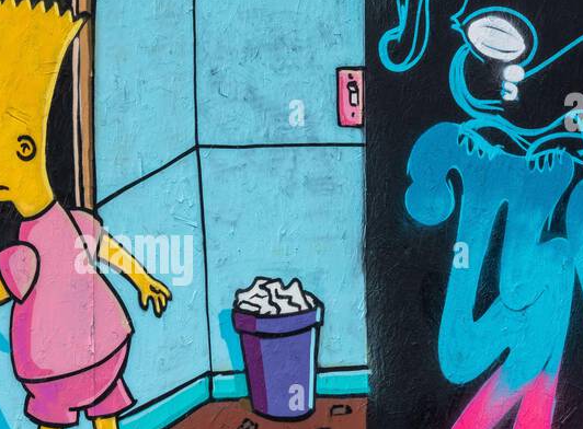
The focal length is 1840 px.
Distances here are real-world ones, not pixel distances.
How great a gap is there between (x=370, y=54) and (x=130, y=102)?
1.28 metres

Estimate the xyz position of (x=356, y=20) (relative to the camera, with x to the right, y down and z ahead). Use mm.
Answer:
(315, -949, 9104)

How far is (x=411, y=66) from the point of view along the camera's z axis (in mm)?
9203

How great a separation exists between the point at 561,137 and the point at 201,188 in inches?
79.1

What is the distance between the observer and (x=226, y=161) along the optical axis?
8795mm

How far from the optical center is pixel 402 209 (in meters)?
9.16

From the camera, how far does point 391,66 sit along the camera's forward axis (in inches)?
361

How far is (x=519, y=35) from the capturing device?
374 inches

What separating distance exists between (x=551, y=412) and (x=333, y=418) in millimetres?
1237

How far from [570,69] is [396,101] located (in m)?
1.03

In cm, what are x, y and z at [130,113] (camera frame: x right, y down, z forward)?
(-75, -47, 857)

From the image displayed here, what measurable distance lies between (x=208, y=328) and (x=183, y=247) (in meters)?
0.40

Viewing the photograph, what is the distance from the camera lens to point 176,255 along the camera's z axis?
865 cm

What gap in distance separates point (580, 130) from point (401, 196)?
1099 mm

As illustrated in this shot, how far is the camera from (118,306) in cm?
851

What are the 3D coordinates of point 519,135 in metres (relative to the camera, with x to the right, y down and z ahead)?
(1.15, -0.40, 9.46)

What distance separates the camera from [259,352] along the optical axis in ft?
28.9

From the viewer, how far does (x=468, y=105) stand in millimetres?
9328
